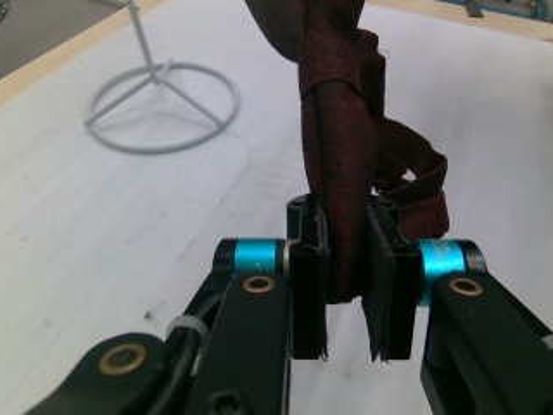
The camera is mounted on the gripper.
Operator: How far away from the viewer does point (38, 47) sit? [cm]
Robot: Along the camera's viewing axis, point (38, 47) is 168.6 cm out.
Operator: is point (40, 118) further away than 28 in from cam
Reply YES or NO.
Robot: NO.
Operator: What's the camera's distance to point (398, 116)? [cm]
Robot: From where the picture was taken, point (398, 116) is about 34.8 cm away.
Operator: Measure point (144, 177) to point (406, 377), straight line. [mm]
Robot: The 3D distance between point (144, 177) and point (406, 377) comes to 232 mm.
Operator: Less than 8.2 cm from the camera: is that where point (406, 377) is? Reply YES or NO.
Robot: NO.
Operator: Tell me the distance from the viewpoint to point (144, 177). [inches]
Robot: The distance between the lens and point (144, 177) is 11.8 in.
